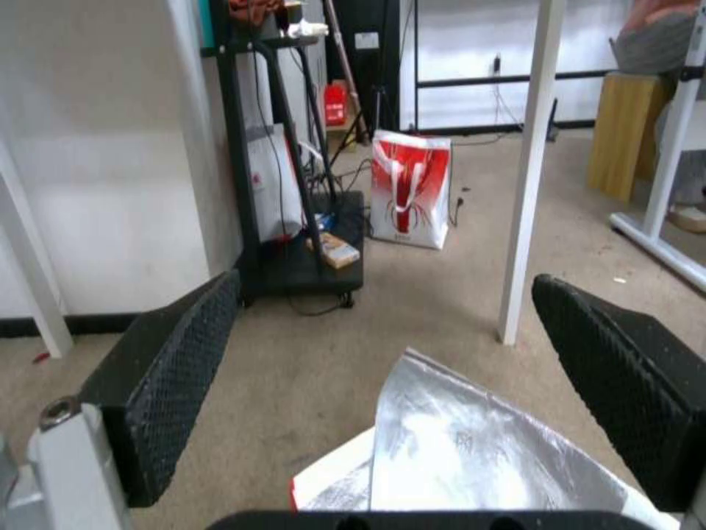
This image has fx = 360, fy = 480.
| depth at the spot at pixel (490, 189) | 70.9 in |
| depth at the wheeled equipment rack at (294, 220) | 45.5 in |
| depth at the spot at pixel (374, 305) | 42.1 in |
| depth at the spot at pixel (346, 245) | 45.3 in |
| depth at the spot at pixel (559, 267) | 46.0 in |
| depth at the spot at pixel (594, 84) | 104.4 in |
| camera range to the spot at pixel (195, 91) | 35.0 in |
